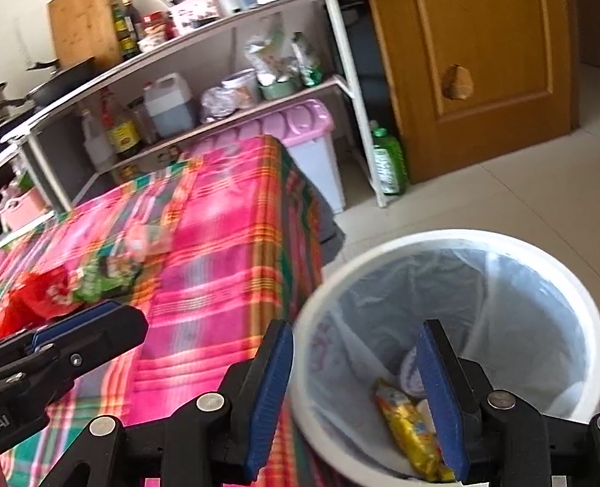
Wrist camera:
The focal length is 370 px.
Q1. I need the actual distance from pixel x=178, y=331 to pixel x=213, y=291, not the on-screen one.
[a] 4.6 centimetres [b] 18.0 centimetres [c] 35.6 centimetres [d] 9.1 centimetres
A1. [a] 4.6 centimetres

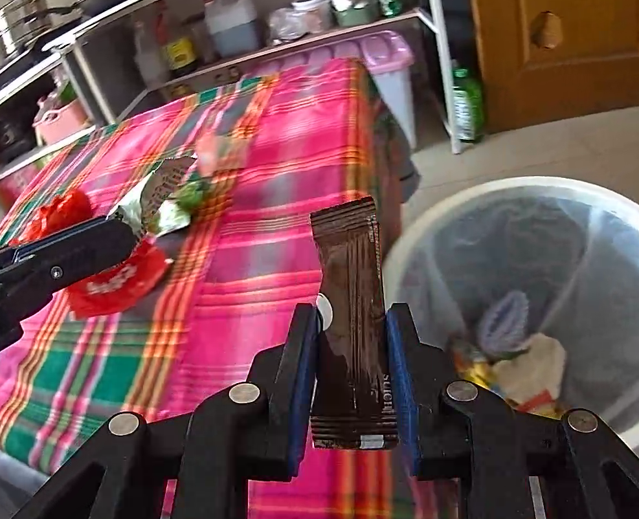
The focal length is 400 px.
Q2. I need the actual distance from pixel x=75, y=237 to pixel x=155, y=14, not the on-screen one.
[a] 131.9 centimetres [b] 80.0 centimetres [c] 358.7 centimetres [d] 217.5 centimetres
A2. [a] 131.9 centimetres

